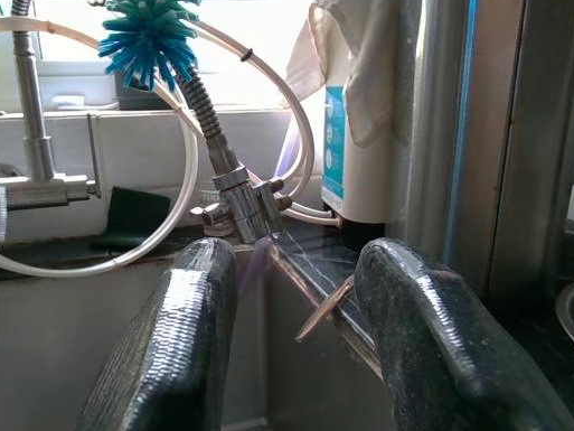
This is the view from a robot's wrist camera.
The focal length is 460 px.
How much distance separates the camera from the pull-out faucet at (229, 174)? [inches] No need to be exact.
About 12 inches from the camera.
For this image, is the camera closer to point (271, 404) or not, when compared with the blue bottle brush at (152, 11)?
no
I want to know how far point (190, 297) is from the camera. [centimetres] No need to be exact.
7 centimetres from the camera.
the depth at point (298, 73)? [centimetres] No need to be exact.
I'd say 46 centimetres.
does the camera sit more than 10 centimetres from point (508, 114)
yes
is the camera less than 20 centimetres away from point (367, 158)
no
